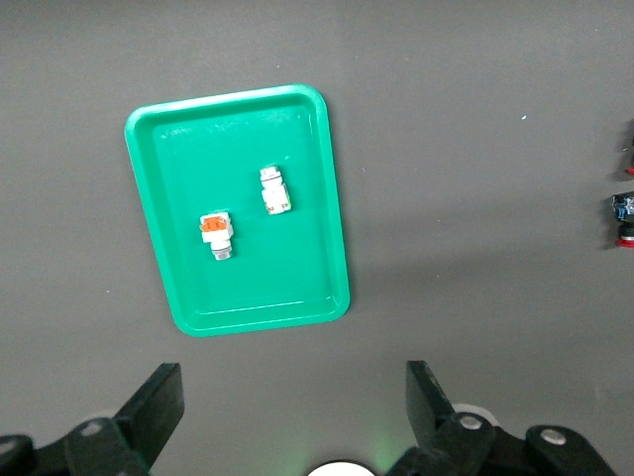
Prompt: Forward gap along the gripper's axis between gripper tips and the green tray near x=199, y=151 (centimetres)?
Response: 37.7 cm

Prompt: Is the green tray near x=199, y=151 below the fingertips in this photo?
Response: no

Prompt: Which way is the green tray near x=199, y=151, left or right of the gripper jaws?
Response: left

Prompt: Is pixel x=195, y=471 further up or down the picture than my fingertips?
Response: down

